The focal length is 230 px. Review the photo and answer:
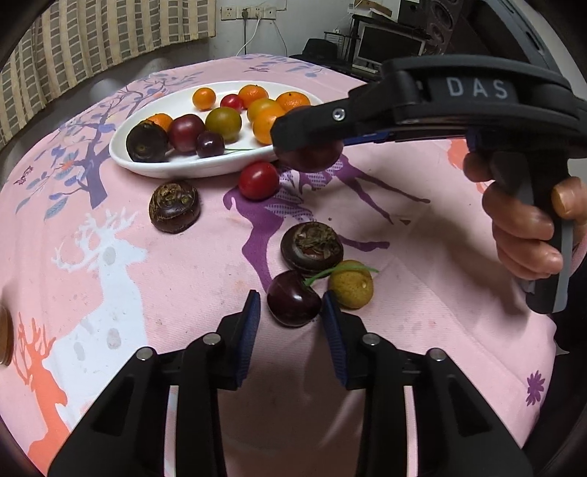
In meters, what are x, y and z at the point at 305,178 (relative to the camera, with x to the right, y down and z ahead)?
(0.014, -0.057, 0.196)

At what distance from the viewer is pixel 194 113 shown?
261mm

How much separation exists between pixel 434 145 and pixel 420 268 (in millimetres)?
240

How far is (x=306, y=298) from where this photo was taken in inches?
4.32

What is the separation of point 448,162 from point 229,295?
12.43 inches

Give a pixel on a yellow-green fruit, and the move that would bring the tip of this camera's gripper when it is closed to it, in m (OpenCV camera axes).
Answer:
[350,284], offset (0.032, -0.012, -0.015)

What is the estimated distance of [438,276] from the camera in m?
0.141

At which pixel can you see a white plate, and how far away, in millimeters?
(191, 168), 145 millimeters

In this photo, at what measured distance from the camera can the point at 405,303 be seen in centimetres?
12.7

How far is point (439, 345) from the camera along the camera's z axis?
11.1cm

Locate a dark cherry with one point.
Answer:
[291,302]

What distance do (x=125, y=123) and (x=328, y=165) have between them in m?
0.266

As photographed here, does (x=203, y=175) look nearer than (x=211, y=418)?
No

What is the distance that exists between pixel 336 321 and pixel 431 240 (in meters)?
0.123

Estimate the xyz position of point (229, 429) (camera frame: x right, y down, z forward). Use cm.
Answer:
(-3.1, 9.6, 8.2)

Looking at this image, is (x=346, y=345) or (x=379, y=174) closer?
(x=346, y=345)

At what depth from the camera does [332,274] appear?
12.3 centimetres

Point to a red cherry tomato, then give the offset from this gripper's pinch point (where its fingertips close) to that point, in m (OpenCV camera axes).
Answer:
(259, 179), offset (-0.022, -0.080, 0.030)

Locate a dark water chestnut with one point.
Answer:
(312, 247)

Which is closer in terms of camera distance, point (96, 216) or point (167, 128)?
point (96, 216)

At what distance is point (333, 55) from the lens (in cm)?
92.6

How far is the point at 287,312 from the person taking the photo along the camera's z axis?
109 mm
